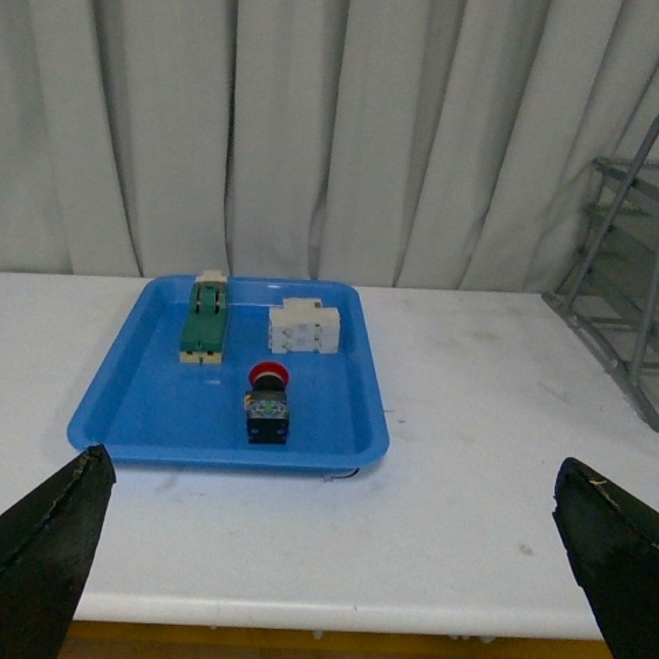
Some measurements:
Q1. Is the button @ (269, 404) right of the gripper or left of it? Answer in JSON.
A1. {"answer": "left"}

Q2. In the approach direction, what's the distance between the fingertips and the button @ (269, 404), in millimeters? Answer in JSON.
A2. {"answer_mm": 306}

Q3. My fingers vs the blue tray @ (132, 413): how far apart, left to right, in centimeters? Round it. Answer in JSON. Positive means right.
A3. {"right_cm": -14}

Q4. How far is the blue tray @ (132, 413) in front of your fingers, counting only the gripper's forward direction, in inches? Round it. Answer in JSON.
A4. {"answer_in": 13}

